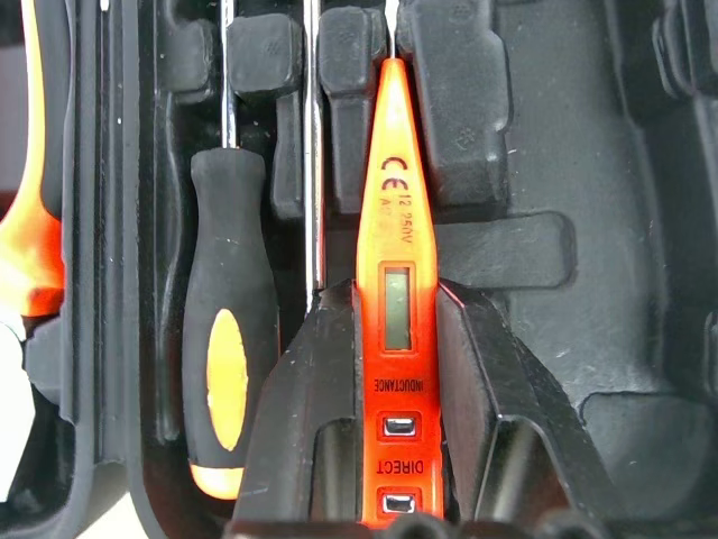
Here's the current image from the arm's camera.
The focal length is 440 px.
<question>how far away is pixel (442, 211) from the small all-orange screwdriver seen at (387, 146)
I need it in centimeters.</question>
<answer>2 cm</answer>
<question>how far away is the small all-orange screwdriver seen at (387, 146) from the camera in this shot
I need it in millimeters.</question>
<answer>96 mm</answer>
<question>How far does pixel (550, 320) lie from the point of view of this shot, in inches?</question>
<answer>4 in</answer>
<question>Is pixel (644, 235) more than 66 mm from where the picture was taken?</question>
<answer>yes</answer>
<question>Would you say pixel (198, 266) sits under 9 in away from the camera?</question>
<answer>yes</answer>
